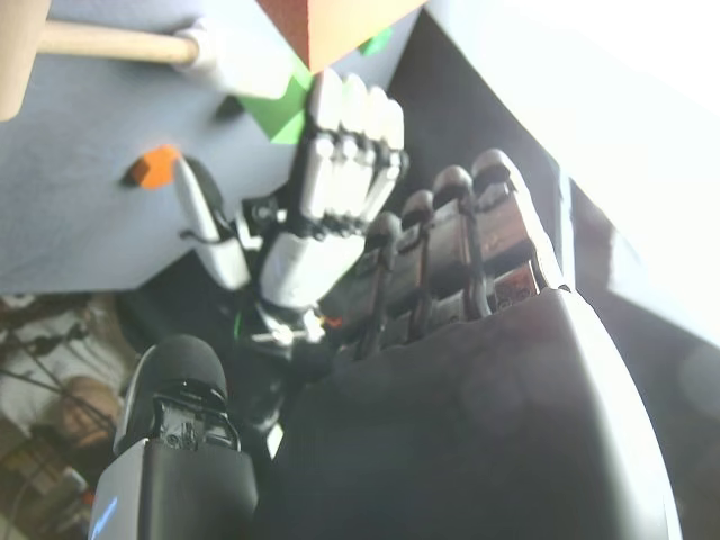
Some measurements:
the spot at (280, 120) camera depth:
37.1 cm
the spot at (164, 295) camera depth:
82.2 cm
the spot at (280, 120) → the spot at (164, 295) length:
62.0 cm
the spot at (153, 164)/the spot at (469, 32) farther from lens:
The spot at (469, 32)
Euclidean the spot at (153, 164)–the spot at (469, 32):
51.1 cm
